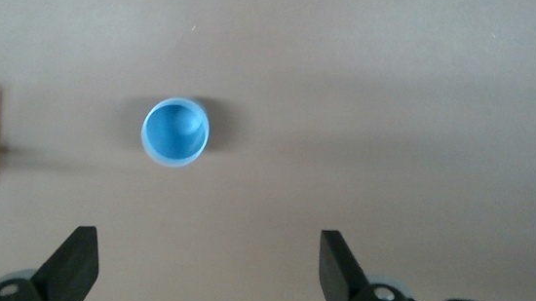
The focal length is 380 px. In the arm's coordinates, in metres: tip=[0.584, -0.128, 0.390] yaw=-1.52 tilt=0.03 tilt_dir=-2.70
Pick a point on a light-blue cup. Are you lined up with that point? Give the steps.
Light-blue cup: pixel (176, 128)
Where the gripper would land: (223, 119)
Gap right in the picture ≈ -0.068 m
Gap up in the picture ≈ -0.010 m
Picture right, in the arm's axes = (cos(yaw), sin(yaw)) = (cos(-1.52), sin(-1.52)) = (0.051, -0.999)
Picture up, in the arm's axes = (-sin(yaw), cos(yaw)) = (0.999, 0.051)
Move = gap right × picture right + gap up × picture up = -0.068 × (0.051, -0.999) + (-0.010) × (0.999, 0.051) = (-0.013, 0.067) m
New position = tip + move = (0.584, -0.128) + (-0.013, 0.067) = (0.571, -0.061) m
Length of the move = √((-0.013)² + 0.067²) = 0.068 m
Lined up (within 0.02 m)? 0.068 ≥ 0.02, so no
